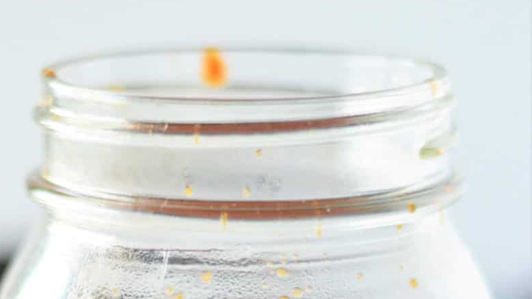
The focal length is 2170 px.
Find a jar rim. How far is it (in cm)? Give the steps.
Pixel: (240, 86)
Edges: (45, 86), (449, 86)
Size in the image = 449 - 45 = 404 px
Real size ≈ 6.6 cm
Distance = focal length * real size / size in the image = 2170 * 6.6 / 404 = 35.5 cm
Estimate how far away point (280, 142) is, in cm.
31.8
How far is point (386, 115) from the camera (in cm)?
32.2
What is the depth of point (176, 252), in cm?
32.4
